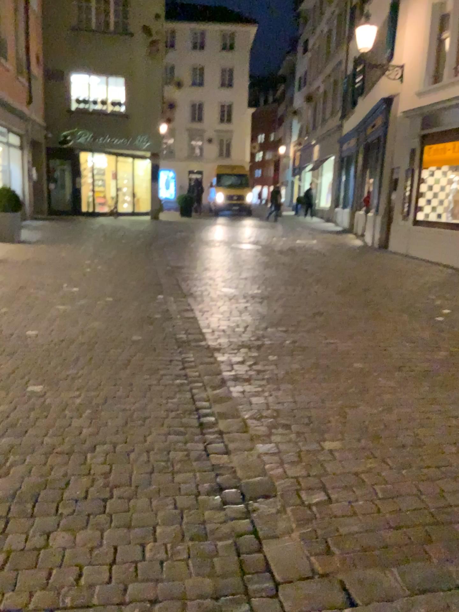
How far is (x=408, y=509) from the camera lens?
2.18 meters

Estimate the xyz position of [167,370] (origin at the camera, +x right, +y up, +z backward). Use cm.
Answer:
(-44, -51, -365)

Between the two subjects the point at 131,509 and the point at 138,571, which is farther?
the point at 131,509

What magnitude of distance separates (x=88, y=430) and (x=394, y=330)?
3233 millimetres

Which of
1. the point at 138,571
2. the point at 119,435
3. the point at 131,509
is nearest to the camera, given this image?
the point at 138,571

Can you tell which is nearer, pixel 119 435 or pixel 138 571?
pixel 138 571

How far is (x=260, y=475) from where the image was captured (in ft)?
7.89

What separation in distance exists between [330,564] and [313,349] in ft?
8.18

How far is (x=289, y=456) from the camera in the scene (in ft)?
8.48

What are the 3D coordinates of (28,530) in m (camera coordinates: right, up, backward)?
(-0.75, -0.87, -1.92)

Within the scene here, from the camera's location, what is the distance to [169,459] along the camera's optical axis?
249 centimetres

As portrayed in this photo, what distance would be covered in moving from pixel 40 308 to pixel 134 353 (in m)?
1.46

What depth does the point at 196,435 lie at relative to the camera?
2.76m

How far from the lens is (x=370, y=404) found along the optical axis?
3238 mm

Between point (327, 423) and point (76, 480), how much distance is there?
1437mm

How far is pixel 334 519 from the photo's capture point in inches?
82.8

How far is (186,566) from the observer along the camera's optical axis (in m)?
1.80

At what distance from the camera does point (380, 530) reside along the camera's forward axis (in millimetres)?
2037

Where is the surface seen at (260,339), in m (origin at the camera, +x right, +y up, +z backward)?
(0.28, -0.35, -4.44)

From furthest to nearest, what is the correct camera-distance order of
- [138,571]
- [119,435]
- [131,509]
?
[119,435] → [131,509] → [138,571]

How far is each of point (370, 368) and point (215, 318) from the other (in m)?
1.68

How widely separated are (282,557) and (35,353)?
251 cm
